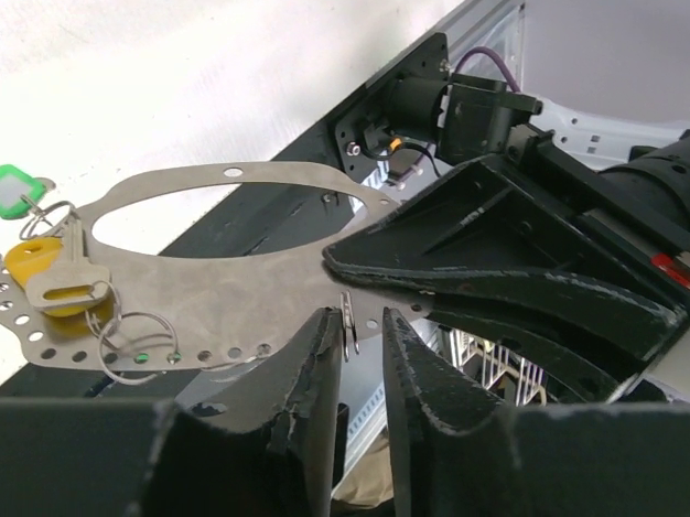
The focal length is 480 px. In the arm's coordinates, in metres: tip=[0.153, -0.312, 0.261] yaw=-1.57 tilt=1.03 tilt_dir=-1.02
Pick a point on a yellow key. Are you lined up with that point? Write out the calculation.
Yellow key: pixel (33, 255)
Spot straight below the gripper: (200, 257)
Offset right in the picture ≈ -0.046 m
Offset up in the picture ≈ 0.008 m
Picture right, in the arm's axes = (cos(yaw), sin(yaw)) = (cos(-1.57), sin(-1.57)) = (0.001, -1.000)
Picture up, in the arm's axes = (-sin(yaw), cos(yaw)) = (1.000, 0.001)
Move = offset right · picture right + offset up · picture up = -0.046 · (0.001, -1.000) + 0.008 · (1.000, 0.001) = (0.008, 0.046) m
Target = tip + move = (0.153, -0.312) + (0.008, 0.046) = (0.161, -0.266) m
Distance to move = √(0.008² + 0.046²) = 0.047 m
Lined up (within 0.02 m)? 0.047 ≥ 0.02, so no
